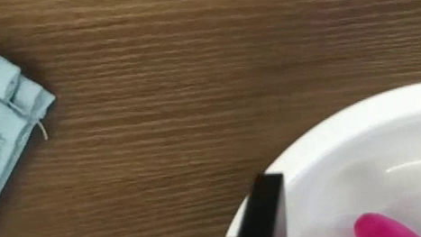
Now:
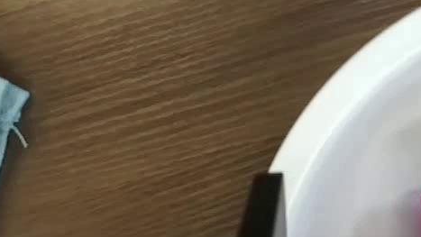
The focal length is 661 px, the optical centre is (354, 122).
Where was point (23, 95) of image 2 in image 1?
[51, 98]
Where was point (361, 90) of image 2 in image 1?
[323, 145]
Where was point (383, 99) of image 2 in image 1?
[338, 151]
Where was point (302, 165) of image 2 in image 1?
hidden
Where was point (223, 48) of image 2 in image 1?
[217, 84]
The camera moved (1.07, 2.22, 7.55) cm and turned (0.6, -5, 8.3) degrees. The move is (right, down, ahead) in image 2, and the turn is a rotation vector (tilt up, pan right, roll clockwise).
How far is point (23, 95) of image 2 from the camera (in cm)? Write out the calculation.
In image 1: (51, 98)
Lens distortion: small
With the camera's turn undone = (51, 98) rotated by (-0.6, 5, -8.3) degrees = (118, 144)
Shift in x = 118 - 23 = 95 px
Pixels from centre = 118 - 354 = -236 px
Depth = (focal length × move right - pixels from centre × move ahead) / shift = (661 × 1.07 - (-236) × 7.55) / 95 = (707.27 - (-1781.8)) / 95 = 2489.07 / 95 = 26.2 cm
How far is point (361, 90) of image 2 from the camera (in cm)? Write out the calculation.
In image 1: (323, 145)
Lens distortion: small
With the camera's turn undone = (323, 145) rotated by (-0.6, 5, -8.3) degrees = (385, 152)
Shift in y = 152 - 90 = 62 px
Pixels from centre = 152 - 122 = 30 px
Depth = (focal length × move down - pixels from centre × move ahead) / shift = (661 × 2.22 - 30 × 7.55) / 62 = (1467.42 - 226.5) / 62 = 1240.92 / 62 = 20.0 cm
